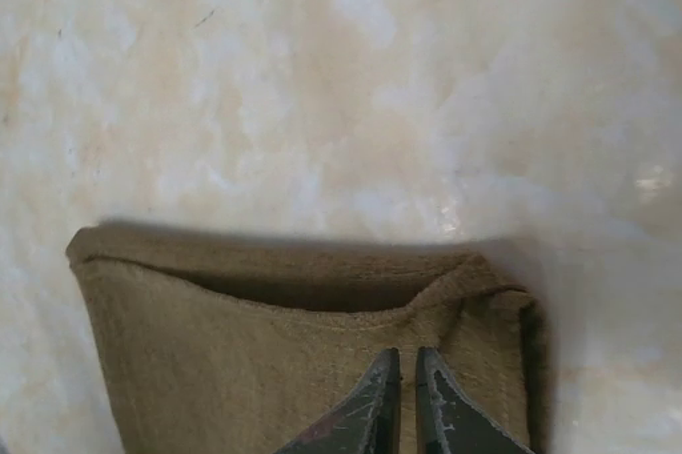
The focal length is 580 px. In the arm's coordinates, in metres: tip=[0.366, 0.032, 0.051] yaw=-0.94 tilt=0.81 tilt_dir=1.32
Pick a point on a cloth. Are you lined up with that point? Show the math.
Cloth: at (245, 329)
Where the gripper would land if lowered straight down: (464, 327)
Error right in the picture ≈ -0.106 m
Error up in the picture ≈ -0.024 m
Picture right, in the arm's axes = (cos(yaw), sin(yaw)) = (cos(-0.94), sin(-0.94)) = (0.590, -0.808)
Picture up, in the arm's axes = (-sin(yaw), cos(yaw)) = (0.808, 0.590)
Move = error right * picture right + error up * picture up = -0.106 * (0.590, -0.808) + (-0.024) * (0.808, 0.590) = (-0.082, 0.071) m
Target = tip + move = (0.366, 0.032) + (-0.082, 0.071) = (0.284, 0.103) m
Length of the move = sqrt((-0.082)^2 + 0.071^2) = 0.108 m
Lined up (within 0.02 m)? 0.108 >= 0.02, so no
